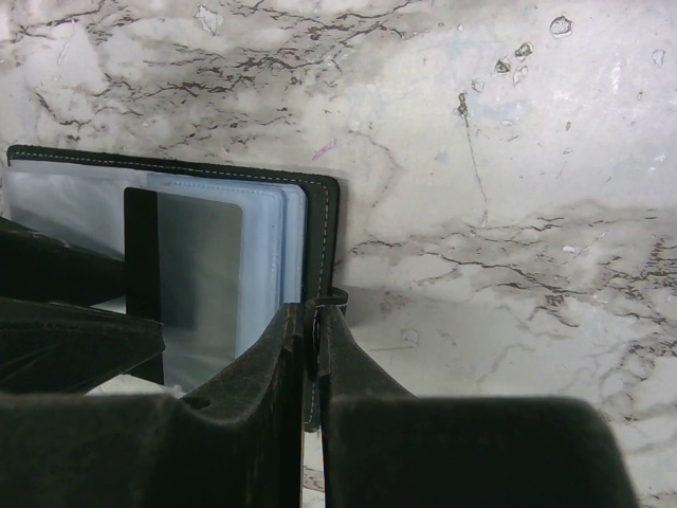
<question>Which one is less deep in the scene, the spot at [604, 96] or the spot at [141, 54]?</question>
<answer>The spot at [604, 96].</answer>
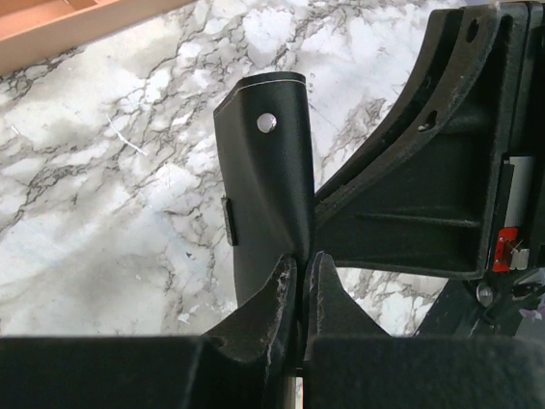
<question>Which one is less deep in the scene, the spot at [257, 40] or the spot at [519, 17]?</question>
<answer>The spot at [519, 17].</answer>
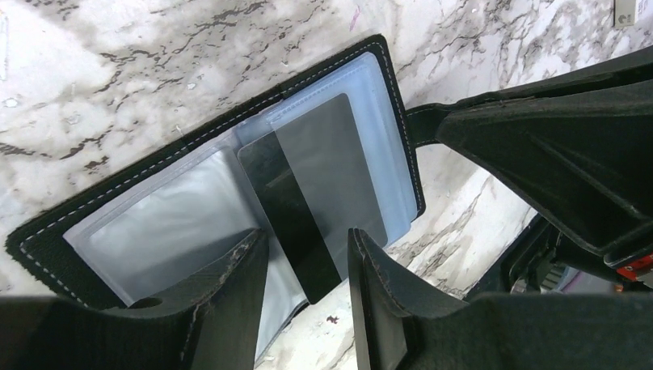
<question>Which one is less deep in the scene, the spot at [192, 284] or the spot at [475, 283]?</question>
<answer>The spot at [192, 284].</answer>
